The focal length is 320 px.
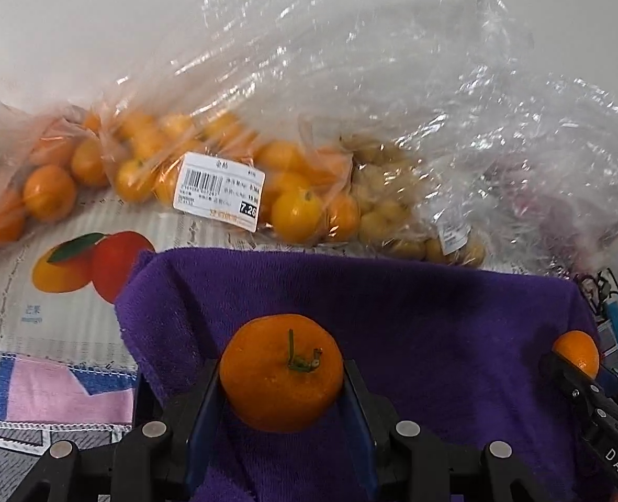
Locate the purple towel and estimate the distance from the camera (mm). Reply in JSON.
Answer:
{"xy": [390, 321], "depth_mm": 175}

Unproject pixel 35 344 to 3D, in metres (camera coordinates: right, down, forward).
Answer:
(-0.147, 0.047, 0.122)

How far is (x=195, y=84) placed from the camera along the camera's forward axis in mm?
159

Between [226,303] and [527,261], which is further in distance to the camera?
[527,261]

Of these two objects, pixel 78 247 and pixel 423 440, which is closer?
pixel 423 440

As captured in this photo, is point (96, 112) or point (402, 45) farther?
point (96, 112)

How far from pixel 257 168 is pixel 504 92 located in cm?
17.2

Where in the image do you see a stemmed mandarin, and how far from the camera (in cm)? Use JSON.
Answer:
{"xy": [281, 379], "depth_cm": 9.1}

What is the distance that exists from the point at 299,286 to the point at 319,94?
0.12m

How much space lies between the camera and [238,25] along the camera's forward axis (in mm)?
136

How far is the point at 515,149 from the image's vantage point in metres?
0.17

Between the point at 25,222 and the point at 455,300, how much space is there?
28.7 cm

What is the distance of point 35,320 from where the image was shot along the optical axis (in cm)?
12.9

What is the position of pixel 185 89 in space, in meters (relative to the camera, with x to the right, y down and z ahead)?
(-0.068, -0.096, 0.160)

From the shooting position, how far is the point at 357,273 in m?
0.16

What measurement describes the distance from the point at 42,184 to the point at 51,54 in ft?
0.39

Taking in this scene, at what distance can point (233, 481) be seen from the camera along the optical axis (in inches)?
4.24

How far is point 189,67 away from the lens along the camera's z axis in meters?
0.15

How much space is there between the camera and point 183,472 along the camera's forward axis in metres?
0.06
